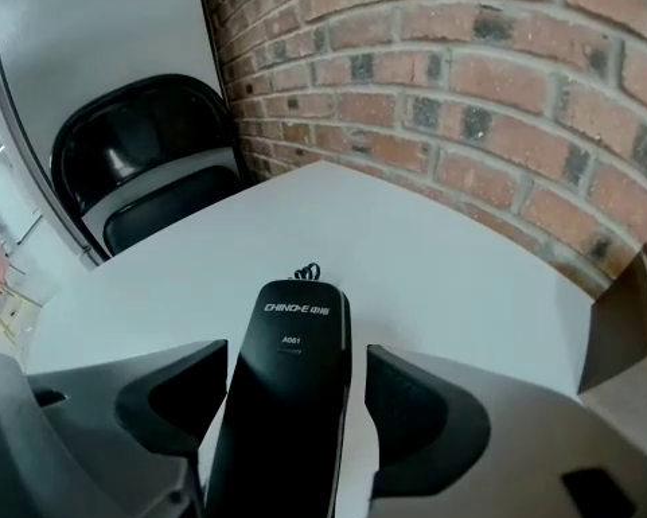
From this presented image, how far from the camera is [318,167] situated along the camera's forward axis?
36.7cm

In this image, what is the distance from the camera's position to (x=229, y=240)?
235 mm

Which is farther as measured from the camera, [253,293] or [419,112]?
[419,112]

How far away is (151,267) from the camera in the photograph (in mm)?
207

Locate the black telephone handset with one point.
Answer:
(277, 416)

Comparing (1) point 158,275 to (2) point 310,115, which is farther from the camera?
(2) point 310,115

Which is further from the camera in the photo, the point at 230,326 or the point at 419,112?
the point at 419,112

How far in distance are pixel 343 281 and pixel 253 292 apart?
8.6cm

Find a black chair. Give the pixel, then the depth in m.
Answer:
[145, 168], 0.315 m

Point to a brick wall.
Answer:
[513, 59]

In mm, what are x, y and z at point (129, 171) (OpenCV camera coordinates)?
(-408, -185, 292)

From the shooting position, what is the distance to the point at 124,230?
0.34 metres

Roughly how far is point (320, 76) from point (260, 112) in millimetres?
251

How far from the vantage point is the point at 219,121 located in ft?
1.23

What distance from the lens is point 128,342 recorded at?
0.14 metres

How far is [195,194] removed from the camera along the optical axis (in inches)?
17.44

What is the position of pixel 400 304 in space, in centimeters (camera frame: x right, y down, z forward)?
(6.7, 4.0, 17.2)

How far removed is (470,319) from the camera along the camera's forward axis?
0.16 m

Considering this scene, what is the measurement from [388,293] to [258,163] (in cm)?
61.8

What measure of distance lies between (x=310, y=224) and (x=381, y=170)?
167 mm
